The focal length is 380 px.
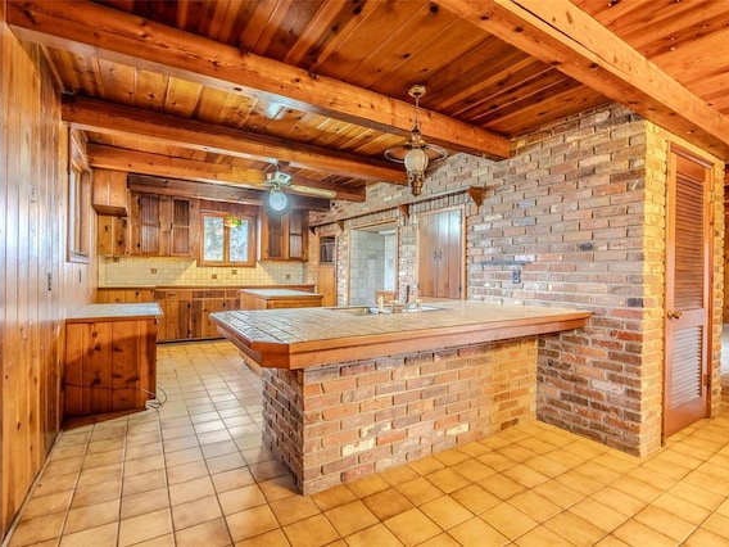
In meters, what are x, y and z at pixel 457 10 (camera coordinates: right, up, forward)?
(0.37, 1.04, 1.50)

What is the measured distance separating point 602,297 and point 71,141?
4452 millimetres

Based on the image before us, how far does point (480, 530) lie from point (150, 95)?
355 centimetres

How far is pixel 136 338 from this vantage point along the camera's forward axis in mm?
3508

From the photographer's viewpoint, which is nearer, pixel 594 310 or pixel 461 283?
pixel 594 310

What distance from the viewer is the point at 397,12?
185 cm

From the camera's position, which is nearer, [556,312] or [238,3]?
[238,3]

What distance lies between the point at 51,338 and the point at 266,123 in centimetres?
232

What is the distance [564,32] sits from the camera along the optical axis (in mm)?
1664

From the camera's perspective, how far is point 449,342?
2245 mm

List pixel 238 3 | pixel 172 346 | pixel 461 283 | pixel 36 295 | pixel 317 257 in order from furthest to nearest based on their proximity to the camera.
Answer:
pixel 317 257 → pixel 172 346 → pixel 461 283 → pixel 36 295 → pixel 238 3

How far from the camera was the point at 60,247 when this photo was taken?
304 cm

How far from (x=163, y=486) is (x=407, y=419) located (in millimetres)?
1489

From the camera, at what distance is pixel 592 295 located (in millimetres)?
2824

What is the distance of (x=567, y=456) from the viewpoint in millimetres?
2554

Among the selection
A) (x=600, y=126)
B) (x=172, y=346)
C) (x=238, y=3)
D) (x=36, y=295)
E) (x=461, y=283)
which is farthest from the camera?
(x=172, y=346)

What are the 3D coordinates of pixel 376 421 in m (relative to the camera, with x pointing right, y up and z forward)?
(0.08, -0.93, 2.40)

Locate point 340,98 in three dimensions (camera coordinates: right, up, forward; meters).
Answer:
(-0.15, 1.14, 2.50)

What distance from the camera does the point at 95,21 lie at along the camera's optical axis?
1.85 meters

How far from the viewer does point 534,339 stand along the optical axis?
3.23 m

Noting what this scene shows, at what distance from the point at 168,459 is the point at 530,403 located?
2.77m

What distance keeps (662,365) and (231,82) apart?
346 centimetres
